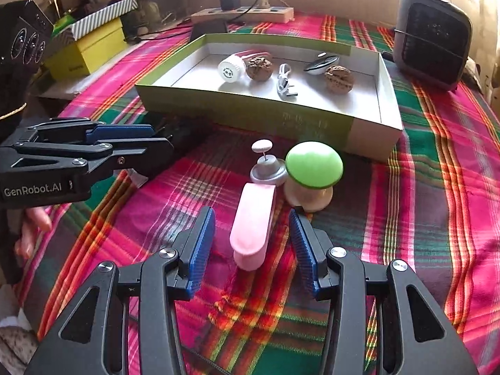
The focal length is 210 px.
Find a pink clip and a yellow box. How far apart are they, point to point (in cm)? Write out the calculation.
Pink clip: pixel (250, 231), depth ≈ 9.9 cm
Yellow box: pixel (82, 57), depth ≈ 32.5 cm
Difference across the image ≈ 45.4 cm
Depth difference = 32.5 - 9.9 = 22.6 cm
Distance = √(difference across the image² + depth difference²) = √(45.4² + 22.6²) = 50.7 cm
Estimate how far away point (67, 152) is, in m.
0.081
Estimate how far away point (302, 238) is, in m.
0.090
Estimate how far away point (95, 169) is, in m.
0.084
